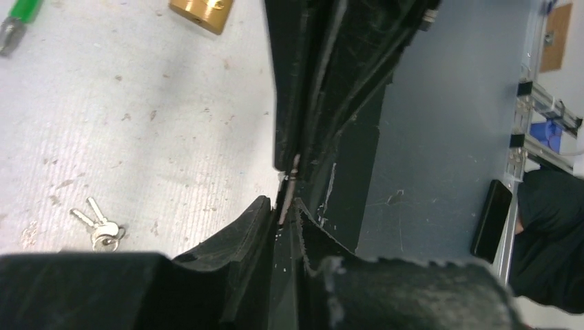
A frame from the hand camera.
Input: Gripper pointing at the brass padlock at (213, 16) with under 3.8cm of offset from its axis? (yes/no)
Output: no
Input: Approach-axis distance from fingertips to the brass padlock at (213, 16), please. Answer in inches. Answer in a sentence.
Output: Only counting the approach direction, the brass padlock at (213, 16) is forward of the fingertip plane by 9.3in.
